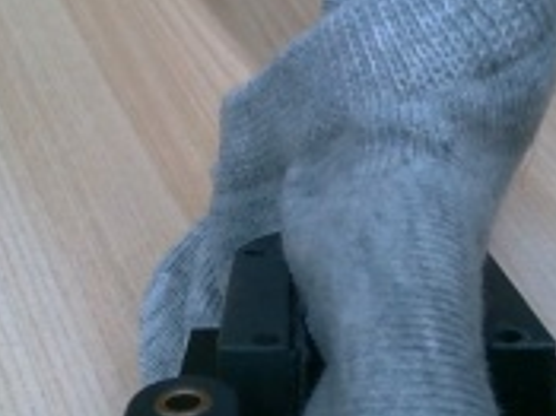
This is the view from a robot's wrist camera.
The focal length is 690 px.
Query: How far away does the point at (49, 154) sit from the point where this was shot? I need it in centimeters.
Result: Around 17.4 centimetres.
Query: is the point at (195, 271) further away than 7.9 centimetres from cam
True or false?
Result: True.
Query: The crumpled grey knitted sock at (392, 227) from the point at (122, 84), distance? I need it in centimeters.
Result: Around 12.5 centimetres.
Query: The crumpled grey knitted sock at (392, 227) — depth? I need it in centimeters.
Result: Around 7.7 centimetres.
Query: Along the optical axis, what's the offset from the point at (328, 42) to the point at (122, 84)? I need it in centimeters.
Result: Around 9.4 centimetres.
